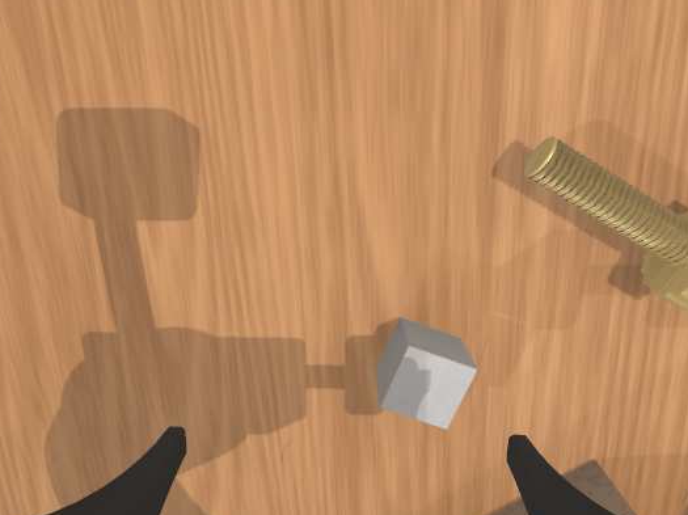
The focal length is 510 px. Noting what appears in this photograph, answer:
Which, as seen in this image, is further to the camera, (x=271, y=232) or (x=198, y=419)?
(x=198, y=419)

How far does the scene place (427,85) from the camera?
0.618ft

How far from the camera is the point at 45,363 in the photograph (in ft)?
0.71

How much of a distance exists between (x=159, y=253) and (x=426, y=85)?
0.12 metres

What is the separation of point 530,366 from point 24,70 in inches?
9.09

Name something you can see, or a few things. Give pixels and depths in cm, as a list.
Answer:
- bolt (687,250): 17.9 cm
- block (423,374): 18.8 cm

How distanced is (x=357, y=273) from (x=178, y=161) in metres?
0.08

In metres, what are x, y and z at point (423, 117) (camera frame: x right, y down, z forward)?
(0.030, -0.052, 0.191)

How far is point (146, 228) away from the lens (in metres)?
0.20

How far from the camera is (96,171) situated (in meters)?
0.20

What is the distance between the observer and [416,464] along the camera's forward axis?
0.23 metres

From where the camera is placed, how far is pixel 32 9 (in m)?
0.18

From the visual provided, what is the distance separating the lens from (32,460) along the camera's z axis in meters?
0.23

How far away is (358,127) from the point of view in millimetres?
192

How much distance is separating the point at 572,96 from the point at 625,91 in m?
0.02

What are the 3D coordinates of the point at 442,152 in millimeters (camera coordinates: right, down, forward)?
(37, -40, 195)

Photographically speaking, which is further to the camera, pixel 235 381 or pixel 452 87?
pixel 235 381
